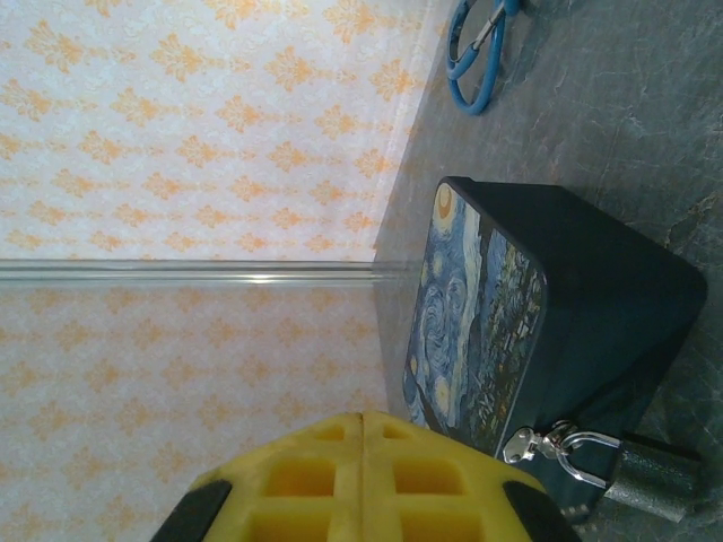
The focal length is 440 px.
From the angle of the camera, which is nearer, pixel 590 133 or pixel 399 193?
pixel 590 133

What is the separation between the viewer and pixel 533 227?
19.5 cm

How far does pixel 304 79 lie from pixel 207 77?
113 millimetres

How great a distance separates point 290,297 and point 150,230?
0.274 metres

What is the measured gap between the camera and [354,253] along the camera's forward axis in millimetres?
863

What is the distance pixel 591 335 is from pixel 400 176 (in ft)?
1.590

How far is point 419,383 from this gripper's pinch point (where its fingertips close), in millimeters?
213

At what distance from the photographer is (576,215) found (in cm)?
21.9

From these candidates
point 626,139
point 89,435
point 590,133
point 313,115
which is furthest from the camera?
point 89,435

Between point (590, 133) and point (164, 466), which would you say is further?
point (164, 466)

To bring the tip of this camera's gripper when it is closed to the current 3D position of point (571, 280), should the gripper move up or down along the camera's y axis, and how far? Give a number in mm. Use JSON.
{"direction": "up", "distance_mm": 30}

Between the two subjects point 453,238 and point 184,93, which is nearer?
point 453,238

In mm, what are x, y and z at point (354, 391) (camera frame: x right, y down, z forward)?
(-21, 219, 780)

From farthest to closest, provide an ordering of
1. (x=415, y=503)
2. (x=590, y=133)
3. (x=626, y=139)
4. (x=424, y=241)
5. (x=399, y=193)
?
(x=399, y=193)
(x=424, y=241)
(x=590, y=133)
(x=626, y=139)
(x=415, y=503)

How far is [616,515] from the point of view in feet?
0.735

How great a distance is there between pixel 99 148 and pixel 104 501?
0.504 m

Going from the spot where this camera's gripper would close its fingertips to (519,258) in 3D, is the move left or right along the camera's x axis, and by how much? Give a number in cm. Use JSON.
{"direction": "right", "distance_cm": 6.1}

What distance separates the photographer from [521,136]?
12.33 inches

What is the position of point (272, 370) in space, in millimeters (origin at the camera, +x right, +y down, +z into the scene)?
(-164, 182, 777)

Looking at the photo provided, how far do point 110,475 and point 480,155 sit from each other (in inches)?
27.08

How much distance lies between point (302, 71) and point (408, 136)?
16.1cm

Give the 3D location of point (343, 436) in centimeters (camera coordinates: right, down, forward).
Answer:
(-0.4, 3.0, 7.9)

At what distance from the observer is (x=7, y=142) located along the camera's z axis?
569 mm

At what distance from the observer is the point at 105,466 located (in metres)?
0.658

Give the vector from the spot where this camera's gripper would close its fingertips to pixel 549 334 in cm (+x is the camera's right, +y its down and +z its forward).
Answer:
(6.9, -1.0, 7.3)

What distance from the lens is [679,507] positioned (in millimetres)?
180

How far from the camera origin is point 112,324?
773 mm
